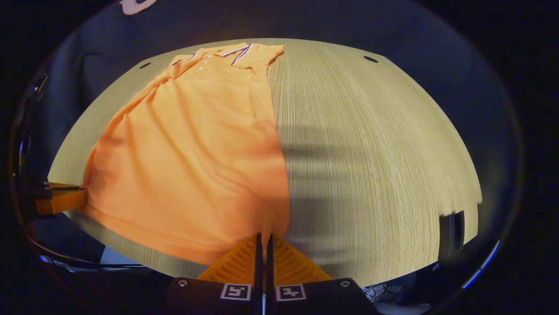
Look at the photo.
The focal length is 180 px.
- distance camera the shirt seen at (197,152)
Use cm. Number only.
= 17.3
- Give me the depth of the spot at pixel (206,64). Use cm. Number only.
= 31.9
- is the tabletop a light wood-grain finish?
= Yes, light wood grain.
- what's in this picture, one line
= An orange garment laid out on a wood-grain table, with gripper fingers at the bottom and left edges of a fisheye view.
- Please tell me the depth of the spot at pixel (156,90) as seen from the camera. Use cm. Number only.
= 25.6
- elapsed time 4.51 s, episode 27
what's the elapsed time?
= 4.51 s
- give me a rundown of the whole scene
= A fisheye wrist view looks down on a light wood-grain table with dark surroundings. A piece of orange clothing lies spread over the left part of the table, and the right part is mostly clear. Orange gripper fingers with black-and-white square markers are at the bottom, and another orange and black gripper reaches in from the left edge.
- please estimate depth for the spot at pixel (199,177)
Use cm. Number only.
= 15.7
